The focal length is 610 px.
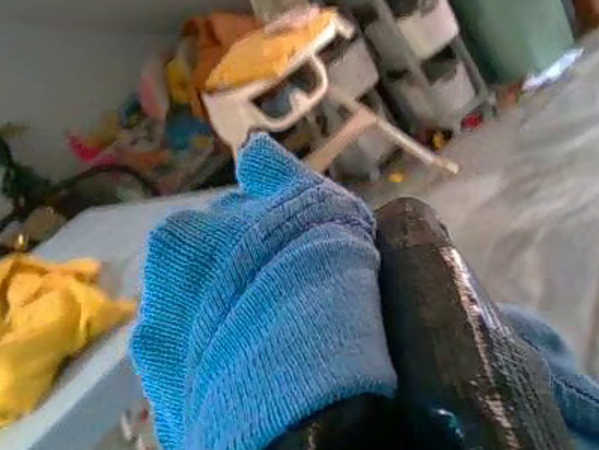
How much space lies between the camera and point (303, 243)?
78 mm

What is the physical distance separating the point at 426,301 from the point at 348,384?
0.016m

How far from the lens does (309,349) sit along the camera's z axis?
0.208 ft

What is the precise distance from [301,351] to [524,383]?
0.023 m

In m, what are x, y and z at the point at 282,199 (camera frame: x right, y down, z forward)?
(-0.002, -0.003, 0.082)

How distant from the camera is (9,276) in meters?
0.672

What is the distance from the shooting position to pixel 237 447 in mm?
59

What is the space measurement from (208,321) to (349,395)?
22 mm

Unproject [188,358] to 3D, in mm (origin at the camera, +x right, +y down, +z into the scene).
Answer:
(-13, 16, 76)

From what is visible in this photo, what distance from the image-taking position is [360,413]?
61 millimetres

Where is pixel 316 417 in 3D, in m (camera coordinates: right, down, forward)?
(0.002, 0.018, 0.059)

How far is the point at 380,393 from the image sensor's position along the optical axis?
63 mm

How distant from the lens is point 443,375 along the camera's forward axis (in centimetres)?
6.2

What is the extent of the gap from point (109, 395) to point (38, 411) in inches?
2.67

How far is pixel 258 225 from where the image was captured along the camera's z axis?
0.078 m

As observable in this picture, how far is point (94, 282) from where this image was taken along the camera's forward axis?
803 millimetres

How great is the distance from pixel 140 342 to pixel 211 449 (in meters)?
0.021

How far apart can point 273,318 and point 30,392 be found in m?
0.578
